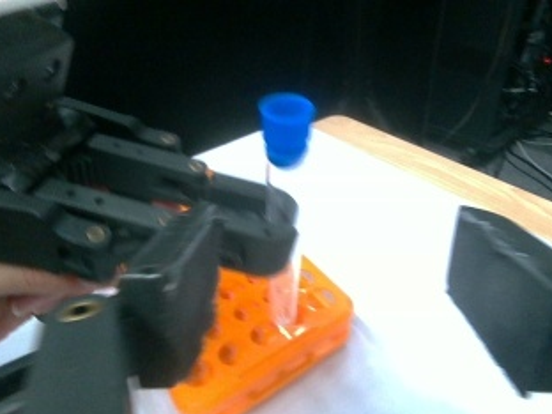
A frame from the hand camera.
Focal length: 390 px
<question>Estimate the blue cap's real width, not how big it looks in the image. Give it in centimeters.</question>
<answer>approx. 1.4cm</answer>
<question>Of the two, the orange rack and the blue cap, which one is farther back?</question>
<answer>the orange rack</answer>
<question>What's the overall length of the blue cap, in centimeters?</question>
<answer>approx. 2.3cm</answer>
